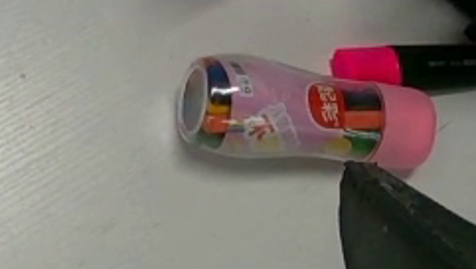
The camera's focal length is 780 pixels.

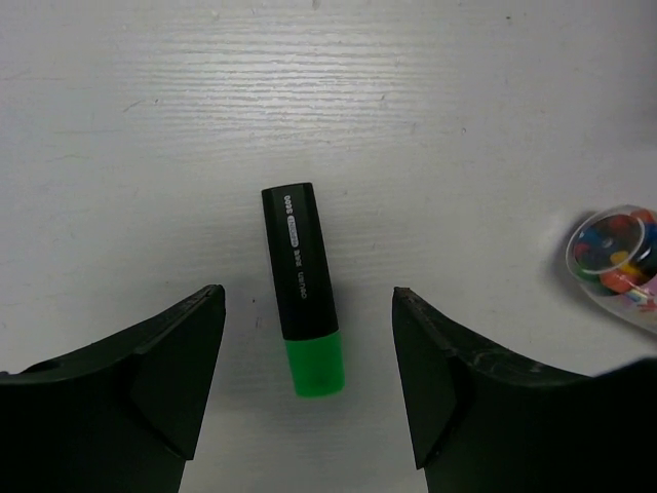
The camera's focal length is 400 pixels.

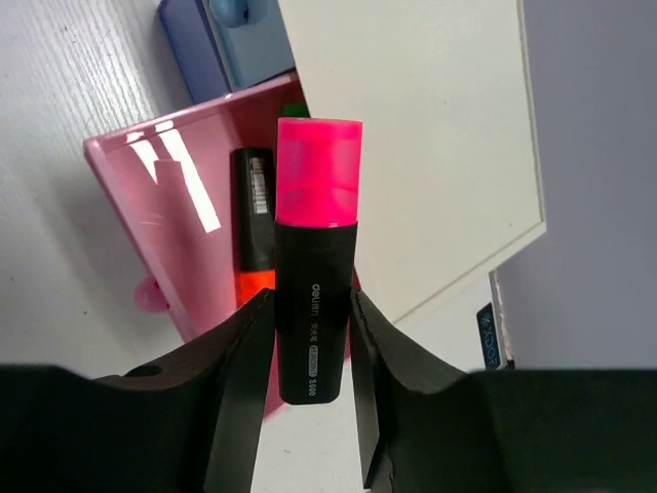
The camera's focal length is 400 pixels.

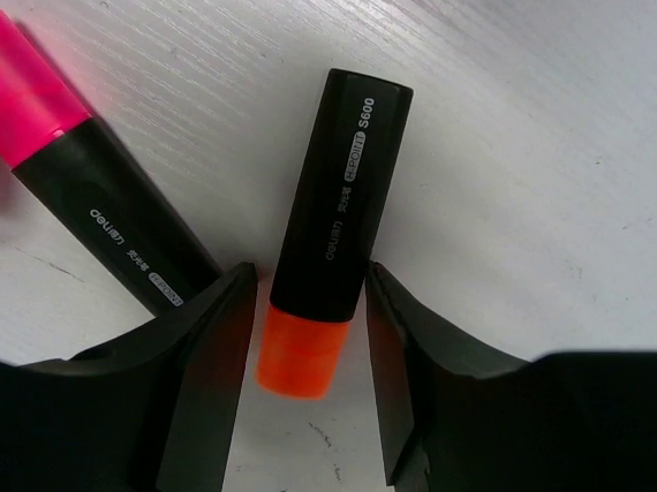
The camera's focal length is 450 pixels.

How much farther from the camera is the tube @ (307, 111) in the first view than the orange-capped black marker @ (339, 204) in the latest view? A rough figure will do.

237 millimeters

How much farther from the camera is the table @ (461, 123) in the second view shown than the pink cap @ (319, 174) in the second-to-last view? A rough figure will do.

73 millimeters

